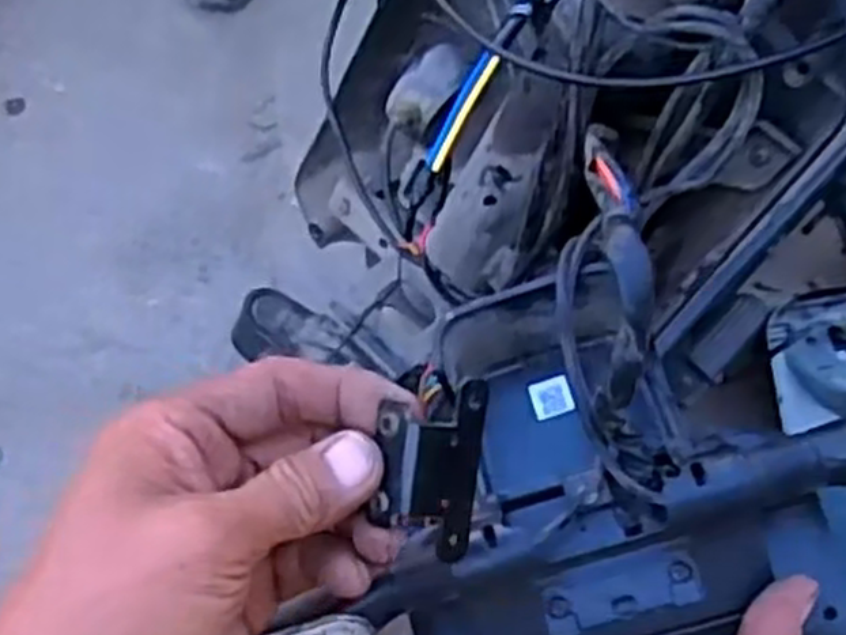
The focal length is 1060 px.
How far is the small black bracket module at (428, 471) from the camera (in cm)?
33.3
